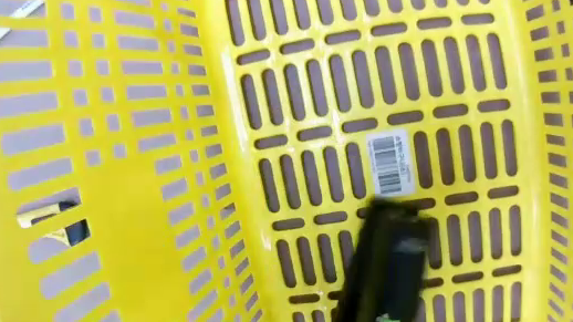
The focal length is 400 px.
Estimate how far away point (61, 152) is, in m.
0.121
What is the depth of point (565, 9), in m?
0.146
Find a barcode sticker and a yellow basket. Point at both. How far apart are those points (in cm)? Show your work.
Barcode sticker: at (388, 147), depth ≈ 23.1 cm
Yellow basket: at (187, 105), depth ≈ 20.3 cm
Gap in the image plane ≈ 11.4 cm
Depth gap = 23.1 - 20.3 = 2.8 cm
Distance = √(gap in the image plane² + depth gap²) = √(11.4² + 2.8²) = 11.7 cm
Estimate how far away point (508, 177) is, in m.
0.226
